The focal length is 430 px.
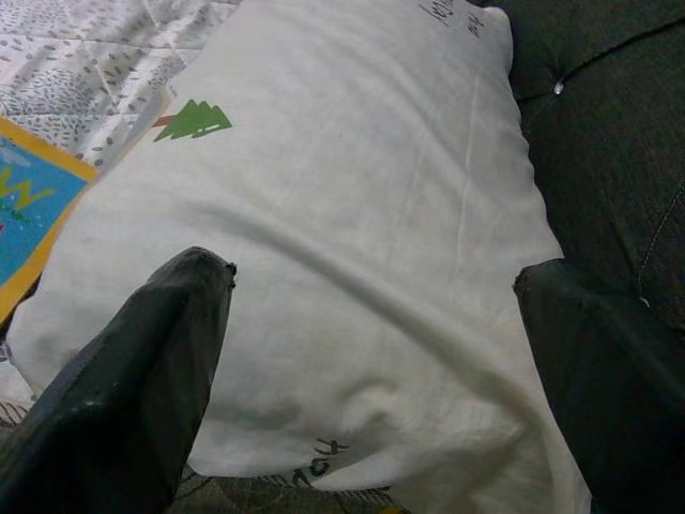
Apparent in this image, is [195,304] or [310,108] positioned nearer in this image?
[195,304]

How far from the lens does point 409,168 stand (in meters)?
0.249

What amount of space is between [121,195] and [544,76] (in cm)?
42.7

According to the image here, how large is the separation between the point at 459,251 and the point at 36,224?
0.287 metres

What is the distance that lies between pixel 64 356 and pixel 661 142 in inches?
15.43

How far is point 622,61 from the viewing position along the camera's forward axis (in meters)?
0.358

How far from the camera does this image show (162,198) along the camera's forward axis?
0.224 m

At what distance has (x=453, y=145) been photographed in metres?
0.274

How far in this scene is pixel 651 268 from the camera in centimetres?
27.4

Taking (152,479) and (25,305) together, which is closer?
(152,479)

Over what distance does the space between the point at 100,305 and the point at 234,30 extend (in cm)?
22.5

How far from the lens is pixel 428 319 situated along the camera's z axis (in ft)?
0.663

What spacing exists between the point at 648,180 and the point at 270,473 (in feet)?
1.015

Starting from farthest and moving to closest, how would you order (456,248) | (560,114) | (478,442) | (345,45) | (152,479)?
(560,114) > (345,45) > (456,248) > (478,442) > (152,479)

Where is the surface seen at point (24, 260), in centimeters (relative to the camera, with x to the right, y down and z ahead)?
(-21.1, 0.5, 28.9)

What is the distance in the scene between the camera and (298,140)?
242 millimetres

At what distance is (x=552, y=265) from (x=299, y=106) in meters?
0.200

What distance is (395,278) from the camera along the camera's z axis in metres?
0.208

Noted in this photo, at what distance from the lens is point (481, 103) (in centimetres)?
32.6

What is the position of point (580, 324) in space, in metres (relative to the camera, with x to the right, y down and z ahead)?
(0.041, 0.013, 0.076)

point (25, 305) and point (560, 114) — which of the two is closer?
point (25, 305)

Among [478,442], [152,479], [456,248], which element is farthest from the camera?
[456,248]

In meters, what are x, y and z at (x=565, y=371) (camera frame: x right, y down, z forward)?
(0.042, 0.022, 0.082)
